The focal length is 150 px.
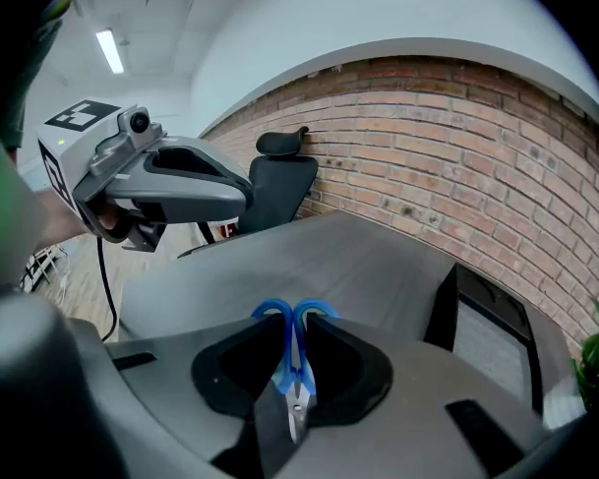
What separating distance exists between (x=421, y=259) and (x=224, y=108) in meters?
1.734

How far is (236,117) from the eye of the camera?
3.720 ft

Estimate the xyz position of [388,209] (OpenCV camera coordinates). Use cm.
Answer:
(35.0, -12.0, 53.6)

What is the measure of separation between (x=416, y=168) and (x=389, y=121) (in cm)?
20.4

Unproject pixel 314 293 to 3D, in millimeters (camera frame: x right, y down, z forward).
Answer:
(26, 95, 251)

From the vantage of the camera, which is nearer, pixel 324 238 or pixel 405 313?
pixel 405 313

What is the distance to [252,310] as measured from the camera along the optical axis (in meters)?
0.211

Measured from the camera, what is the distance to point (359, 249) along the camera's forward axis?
39.1 centimetres

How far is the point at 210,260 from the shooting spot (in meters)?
0.302

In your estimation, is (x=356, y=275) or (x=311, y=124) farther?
(x=311, y=124)

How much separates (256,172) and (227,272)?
2.452ft

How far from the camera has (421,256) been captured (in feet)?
1.251

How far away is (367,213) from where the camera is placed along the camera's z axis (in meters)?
0.604

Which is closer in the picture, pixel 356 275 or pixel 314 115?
pixel 356 275

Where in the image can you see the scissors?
(293, 375)

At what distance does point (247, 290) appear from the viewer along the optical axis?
0.244m

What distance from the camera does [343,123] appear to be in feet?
1.778

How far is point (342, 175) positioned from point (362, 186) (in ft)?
0.351
